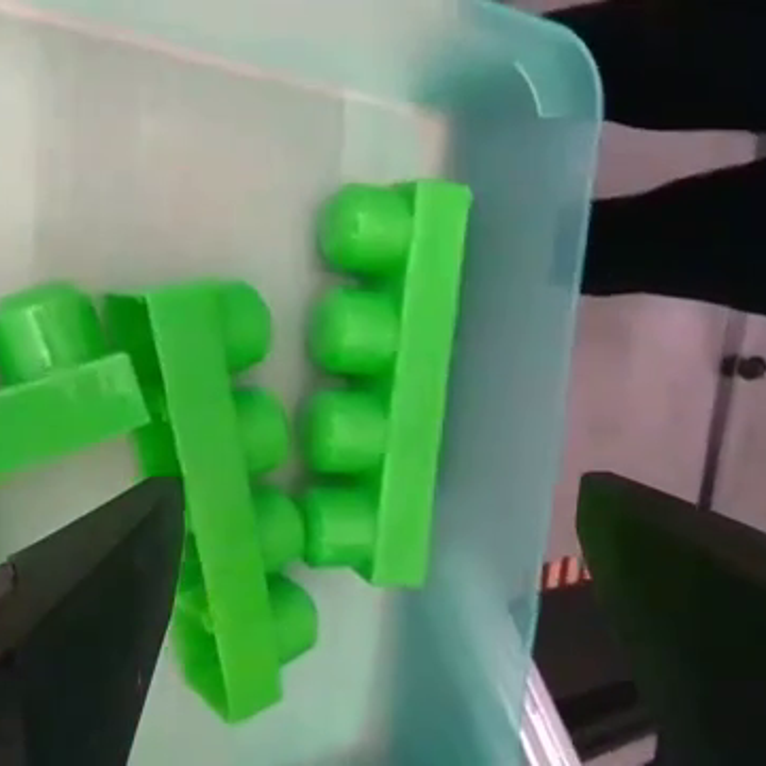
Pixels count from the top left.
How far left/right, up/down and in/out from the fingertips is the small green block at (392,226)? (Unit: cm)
1.3 cm to the right / 3.1 cm up / 10.7 cm forward
